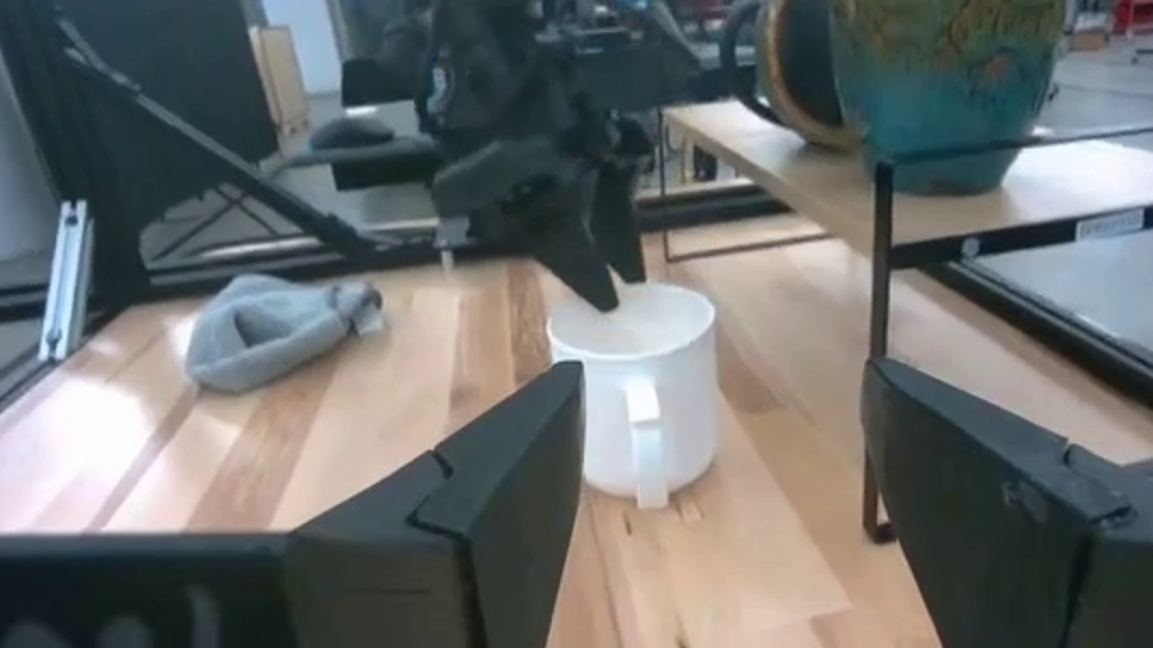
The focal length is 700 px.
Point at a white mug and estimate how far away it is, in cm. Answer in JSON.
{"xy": [628, 364], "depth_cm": 32.2}
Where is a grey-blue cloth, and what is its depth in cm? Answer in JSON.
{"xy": [270, 324], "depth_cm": 52.7}
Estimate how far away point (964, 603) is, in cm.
7.8
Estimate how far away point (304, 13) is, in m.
3.861
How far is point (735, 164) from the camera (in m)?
0.447
